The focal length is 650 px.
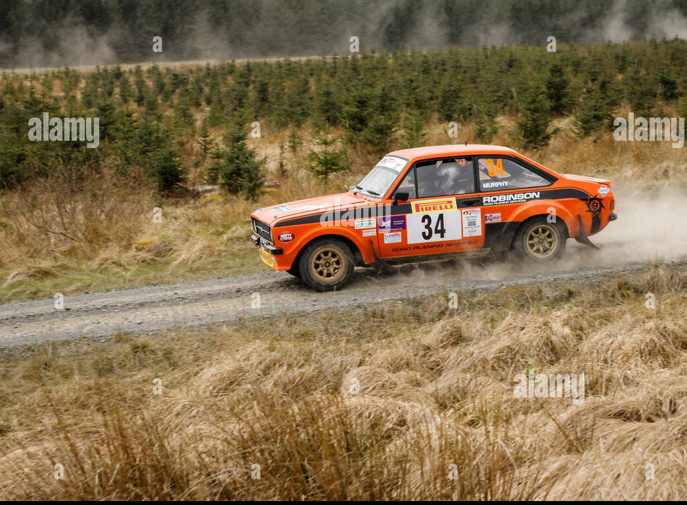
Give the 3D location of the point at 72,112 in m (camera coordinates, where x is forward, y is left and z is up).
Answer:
(19.08, 7.93, 4.09)

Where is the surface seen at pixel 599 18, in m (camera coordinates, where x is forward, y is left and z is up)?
(75.40, -30.10, 27.55)

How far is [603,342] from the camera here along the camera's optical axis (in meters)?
6.02

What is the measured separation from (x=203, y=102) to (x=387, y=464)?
3229cm

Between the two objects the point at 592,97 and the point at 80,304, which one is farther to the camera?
the point at 592,97

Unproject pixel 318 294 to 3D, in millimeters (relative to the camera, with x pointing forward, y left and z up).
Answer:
(8638, 336, -564)

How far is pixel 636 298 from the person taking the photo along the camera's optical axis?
741 cm

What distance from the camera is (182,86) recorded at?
124ft

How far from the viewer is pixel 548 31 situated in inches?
2864

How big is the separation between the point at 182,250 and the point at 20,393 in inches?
221

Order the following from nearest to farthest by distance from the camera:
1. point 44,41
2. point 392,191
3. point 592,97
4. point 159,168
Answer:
point 392,191 < point 159,168 < point 592,97 < point 44,41

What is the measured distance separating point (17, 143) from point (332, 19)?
61.6 m

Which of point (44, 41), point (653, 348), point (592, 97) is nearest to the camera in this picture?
point (653, 348)

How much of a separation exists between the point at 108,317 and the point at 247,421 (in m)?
5.19

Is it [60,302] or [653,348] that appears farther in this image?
[60,302]

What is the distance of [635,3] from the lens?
7703cm

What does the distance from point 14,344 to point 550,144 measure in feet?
51.4

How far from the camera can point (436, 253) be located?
8721mm

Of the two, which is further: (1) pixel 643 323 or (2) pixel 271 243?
(2) pixel 271 243

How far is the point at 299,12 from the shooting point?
7311cm

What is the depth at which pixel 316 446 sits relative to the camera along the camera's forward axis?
343 cm

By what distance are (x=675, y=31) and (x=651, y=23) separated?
3.86m

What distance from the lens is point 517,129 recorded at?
18644 millimetres
